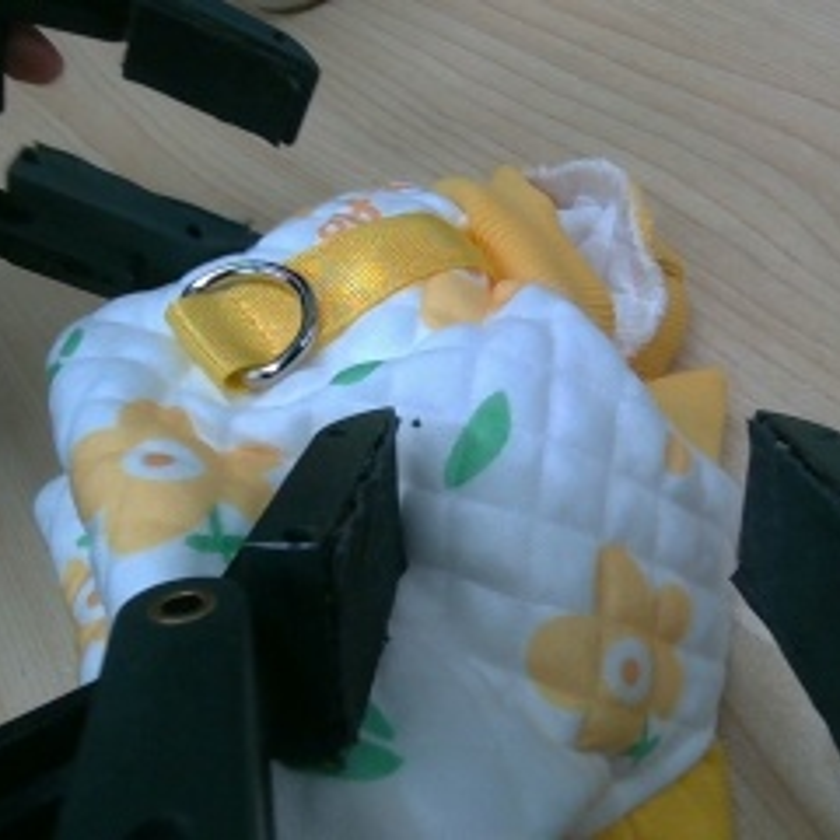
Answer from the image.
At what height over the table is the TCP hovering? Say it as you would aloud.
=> Five centimetres
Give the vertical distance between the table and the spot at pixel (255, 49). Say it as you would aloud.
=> Six centimetres
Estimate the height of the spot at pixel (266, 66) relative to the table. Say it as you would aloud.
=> Six centimetres
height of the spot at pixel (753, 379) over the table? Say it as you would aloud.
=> Zero centimetres
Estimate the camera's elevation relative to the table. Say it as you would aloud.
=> Fifteen centimetres
